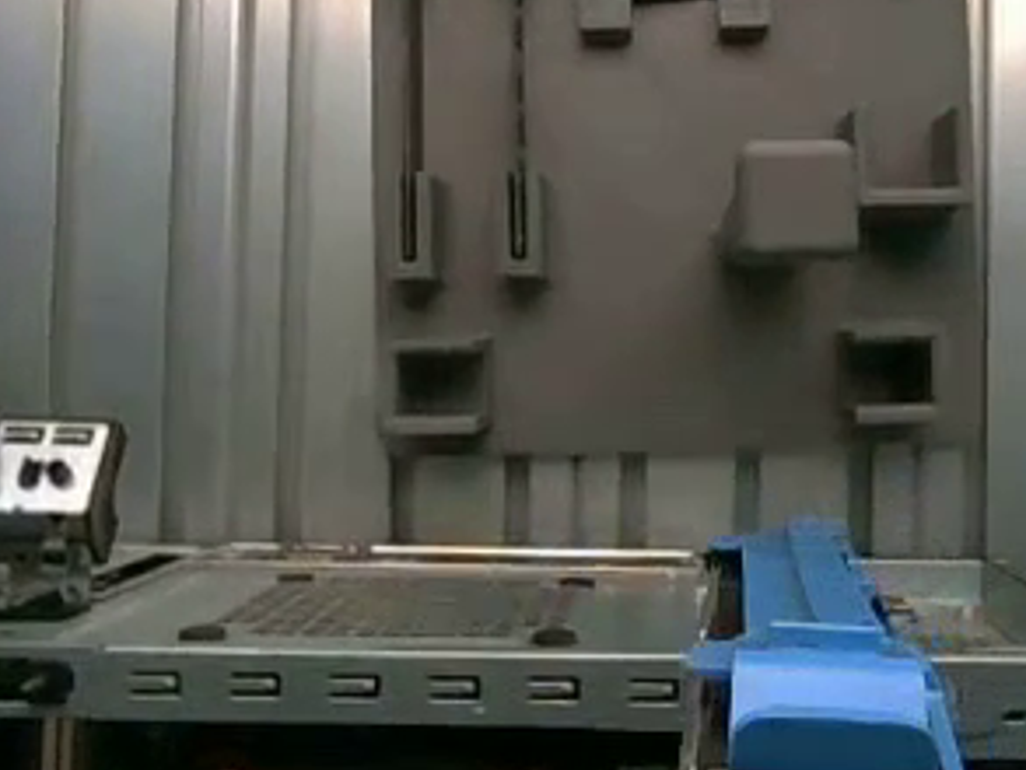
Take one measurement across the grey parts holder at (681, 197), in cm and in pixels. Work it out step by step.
Actual size: about 20.2 cm
Edge pixels: (375, 148), (970, 136)
Size in pixels = sqrt((970 - 375)^2 + (148 - 136)^2) = 595 px
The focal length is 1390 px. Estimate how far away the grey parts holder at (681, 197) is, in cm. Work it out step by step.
Depth = focal length * actual size / size in pixels = 1390 * 20.2 / 595 = 47.2 cm
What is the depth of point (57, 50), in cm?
48.6
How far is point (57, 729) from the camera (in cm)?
44.2
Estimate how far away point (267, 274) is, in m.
0.484
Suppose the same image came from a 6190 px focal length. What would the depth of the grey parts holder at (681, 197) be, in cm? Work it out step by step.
Depth = focal length * actual size / size in pixels = 6190 * 20.2 / 595 = 210.1 cm
